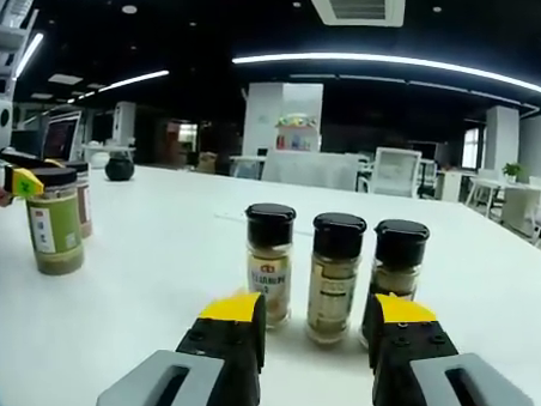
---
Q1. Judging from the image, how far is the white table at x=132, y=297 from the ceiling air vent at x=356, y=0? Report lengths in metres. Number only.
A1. 2.74

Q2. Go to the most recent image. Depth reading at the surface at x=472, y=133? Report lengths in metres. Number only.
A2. 4.26

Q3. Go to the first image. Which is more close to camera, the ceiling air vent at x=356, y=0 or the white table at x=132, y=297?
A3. white table

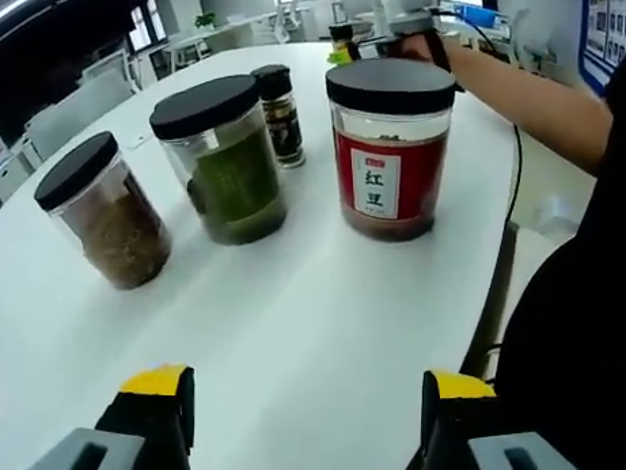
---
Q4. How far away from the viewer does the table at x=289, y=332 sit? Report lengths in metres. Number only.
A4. 0.18

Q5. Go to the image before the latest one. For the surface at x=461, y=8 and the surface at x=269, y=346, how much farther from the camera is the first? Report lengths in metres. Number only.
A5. 1.20

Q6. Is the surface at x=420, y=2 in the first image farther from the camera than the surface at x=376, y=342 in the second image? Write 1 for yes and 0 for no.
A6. 1

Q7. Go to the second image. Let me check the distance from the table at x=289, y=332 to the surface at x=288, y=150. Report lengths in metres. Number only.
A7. 0.19

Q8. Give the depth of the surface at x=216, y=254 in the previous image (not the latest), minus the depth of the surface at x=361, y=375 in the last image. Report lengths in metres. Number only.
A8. 0.21

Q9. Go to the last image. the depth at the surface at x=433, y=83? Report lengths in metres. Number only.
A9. 0.14

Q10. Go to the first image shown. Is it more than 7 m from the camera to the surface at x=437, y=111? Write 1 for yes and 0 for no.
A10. 0

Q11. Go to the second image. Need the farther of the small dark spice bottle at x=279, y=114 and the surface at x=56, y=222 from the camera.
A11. small dark spice bottle at x=279, y=114

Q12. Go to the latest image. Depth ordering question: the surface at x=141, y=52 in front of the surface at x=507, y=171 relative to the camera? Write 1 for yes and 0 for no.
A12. 0

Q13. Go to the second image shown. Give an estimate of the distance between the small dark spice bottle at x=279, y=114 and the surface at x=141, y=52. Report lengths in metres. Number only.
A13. 6.16

